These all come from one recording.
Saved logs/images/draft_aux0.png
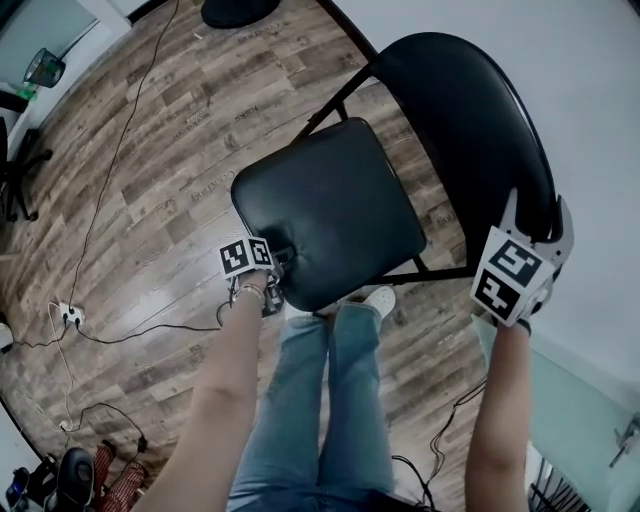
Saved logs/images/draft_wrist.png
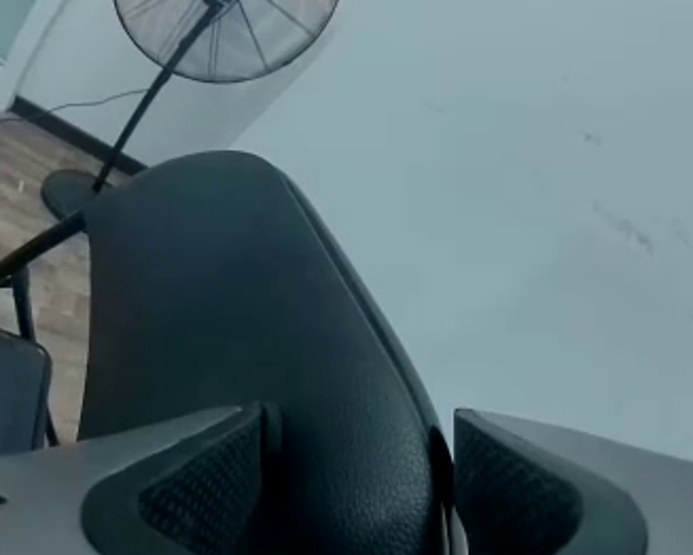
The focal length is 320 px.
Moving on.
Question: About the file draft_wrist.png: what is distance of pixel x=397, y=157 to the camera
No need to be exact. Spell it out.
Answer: twenty-one inches

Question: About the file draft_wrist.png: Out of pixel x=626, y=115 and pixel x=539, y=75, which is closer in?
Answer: pixel x=626, y=115

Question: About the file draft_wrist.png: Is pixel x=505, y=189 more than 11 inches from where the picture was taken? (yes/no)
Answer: yes

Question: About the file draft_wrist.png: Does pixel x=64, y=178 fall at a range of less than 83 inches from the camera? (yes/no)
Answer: yes

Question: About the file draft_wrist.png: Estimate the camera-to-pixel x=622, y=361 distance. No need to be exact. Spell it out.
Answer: ten inches

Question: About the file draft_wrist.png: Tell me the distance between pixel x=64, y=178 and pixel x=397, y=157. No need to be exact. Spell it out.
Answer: fifty-three inches

